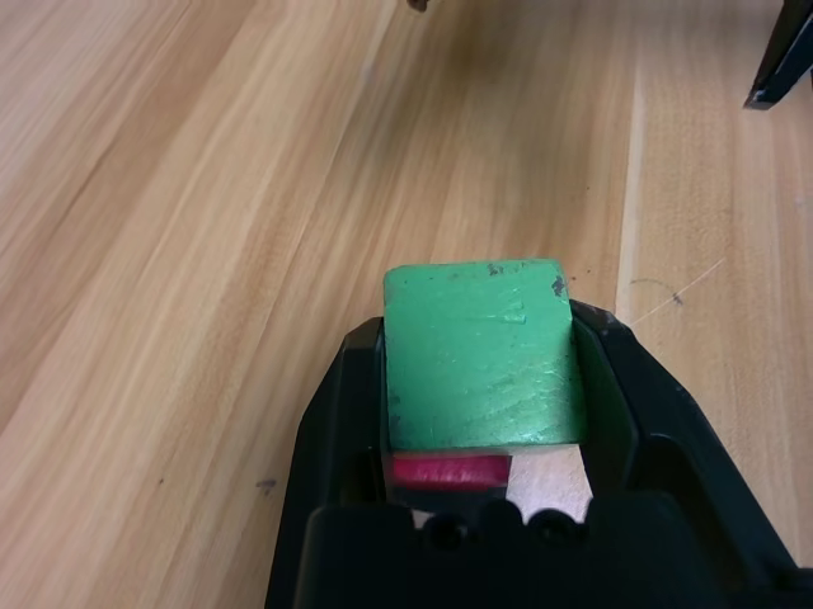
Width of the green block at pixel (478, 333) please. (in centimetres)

About 3.9 centimeters

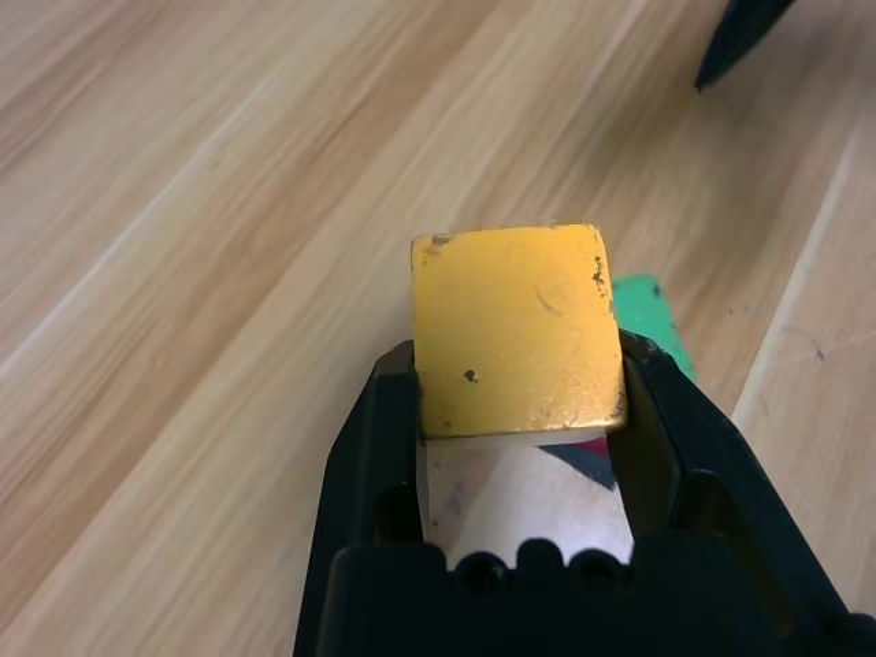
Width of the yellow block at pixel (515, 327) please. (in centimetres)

About 3.8 centimeters

